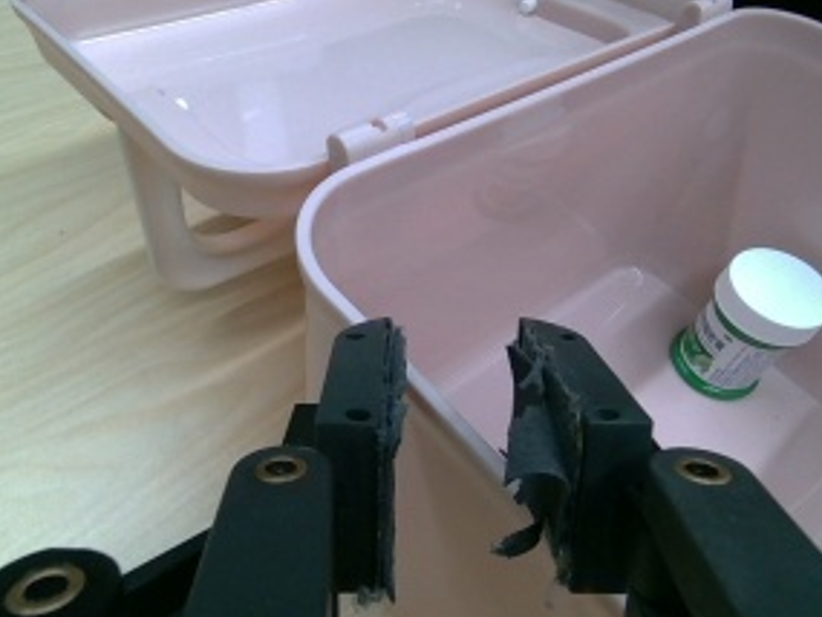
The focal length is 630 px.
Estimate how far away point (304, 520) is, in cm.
6.2
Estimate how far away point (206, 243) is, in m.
0.238
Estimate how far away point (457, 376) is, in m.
0.257
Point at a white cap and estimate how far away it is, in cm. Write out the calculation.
Position in the image: (771, 292)
Endpoints: (736, 258), (811, 334)
Size in pixels = √((811 - 736)² + (334 - 258)²) = 107 px
Physical size ≈ 3.9 cm
Distance = focal length × physical size / size in pixels = 630 × 3.9 / 107 = 23.0 cm
